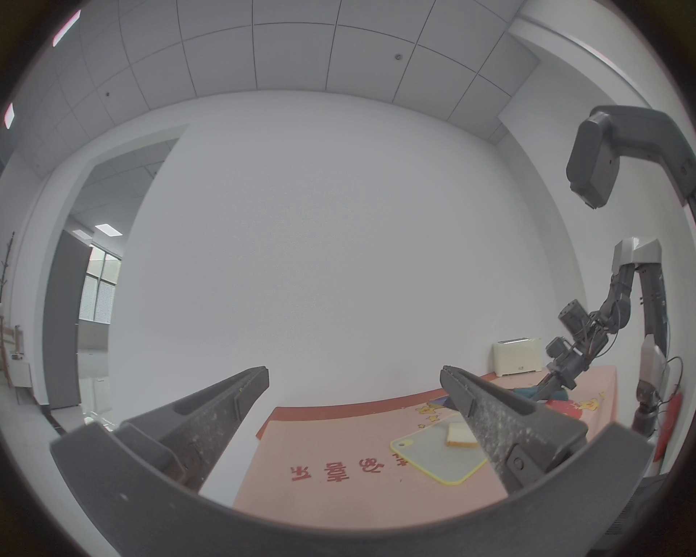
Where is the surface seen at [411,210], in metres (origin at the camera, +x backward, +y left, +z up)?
(-0.797, -0.272, 0.308)

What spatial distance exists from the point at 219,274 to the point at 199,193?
0.348 meters

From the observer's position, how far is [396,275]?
74.1 centimetres

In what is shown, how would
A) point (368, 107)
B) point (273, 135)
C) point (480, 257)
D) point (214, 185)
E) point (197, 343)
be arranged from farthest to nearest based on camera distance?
point (368, 107) → point (480, 257) → point (273, 135) → point (214, 185) → point (197, 343)

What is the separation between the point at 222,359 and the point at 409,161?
119.9cm

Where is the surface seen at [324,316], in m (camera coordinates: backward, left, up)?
(-0.655, 0.092, -0.131)

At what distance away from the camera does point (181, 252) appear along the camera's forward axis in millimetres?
521

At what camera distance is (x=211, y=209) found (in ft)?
1.899

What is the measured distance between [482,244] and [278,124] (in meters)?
1.190

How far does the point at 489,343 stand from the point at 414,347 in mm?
510

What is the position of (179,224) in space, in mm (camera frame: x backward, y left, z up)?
(-530, 628, 200)

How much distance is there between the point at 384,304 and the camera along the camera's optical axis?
0.723m

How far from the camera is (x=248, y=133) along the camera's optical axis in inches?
26.64

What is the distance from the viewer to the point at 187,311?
0.504m

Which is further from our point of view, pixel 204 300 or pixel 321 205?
pixel 321 205

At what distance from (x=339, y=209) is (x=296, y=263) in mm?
276

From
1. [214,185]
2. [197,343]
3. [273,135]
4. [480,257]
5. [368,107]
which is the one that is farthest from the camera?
[368,107]

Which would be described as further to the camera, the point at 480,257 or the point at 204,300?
the point at 480,257

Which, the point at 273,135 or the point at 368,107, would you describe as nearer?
the point at 273,135

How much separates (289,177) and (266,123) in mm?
401

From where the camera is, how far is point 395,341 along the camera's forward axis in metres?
0.714

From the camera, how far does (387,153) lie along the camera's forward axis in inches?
33.33

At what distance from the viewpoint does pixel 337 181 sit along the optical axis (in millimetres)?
744
